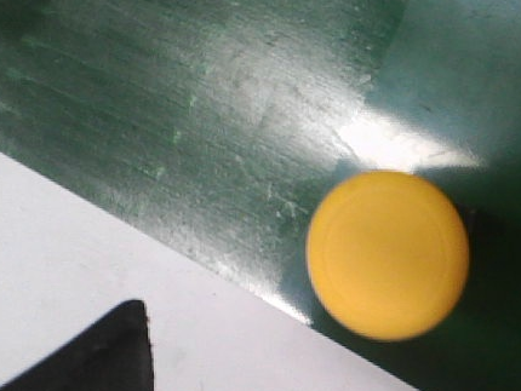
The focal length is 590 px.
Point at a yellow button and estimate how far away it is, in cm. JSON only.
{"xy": [388, 248], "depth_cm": 13.4}
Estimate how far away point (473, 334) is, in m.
0.205
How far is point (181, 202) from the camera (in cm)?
22.8
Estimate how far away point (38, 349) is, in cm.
31.9
